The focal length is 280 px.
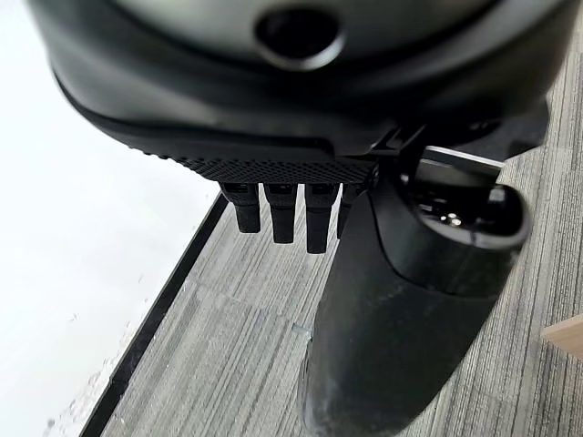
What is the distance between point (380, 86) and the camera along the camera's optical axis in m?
0.049

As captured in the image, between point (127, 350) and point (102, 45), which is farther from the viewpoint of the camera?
point (127, 350)

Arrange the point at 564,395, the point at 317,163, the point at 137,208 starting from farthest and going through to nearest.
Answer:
the point at 137,208 → the point at 564,395 → the point at 317,163

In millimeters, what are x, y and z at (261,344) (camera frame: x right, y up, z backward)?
(-93, -257, -618)

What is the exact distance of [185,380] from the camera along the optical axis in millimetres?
637

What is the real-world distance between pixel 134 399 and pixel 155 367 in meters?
0.076

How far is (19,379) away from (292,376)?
0.484m

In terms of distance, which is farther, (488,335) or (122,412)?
(122,412)

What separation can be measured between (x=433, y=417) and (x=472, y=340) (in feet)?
1.787

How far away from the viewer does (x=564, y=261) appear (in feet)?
1.688

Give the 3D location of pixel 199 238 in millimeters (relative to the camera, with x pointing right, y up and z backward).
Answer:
(-277, -22, -732)

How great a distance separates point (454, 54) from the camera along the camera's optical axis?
0.045m

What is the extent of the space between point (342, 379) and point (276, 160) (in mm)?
59

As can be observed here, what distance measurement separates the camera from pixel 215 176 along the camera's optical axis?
8.5 centimetres

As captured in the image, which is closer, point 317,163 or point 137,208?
point 317,163

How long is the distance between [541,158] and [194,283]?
88.4 cm

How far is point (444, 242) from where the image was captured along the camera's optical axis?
4.9cm

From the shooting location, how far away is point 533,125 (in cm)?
5.5

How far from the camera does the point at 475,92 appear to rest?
49 millimetres

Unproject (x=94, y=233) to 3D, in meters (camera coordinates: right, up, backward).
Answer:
(-0.396, -0.007, -0.524)

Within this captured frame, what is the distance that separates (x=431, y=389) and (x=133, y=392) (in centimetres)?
78.6

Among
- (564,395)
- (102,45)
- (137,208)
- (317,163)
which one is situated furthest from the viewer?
(137,208)

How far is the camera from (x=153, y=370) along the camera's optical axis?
0.657 m
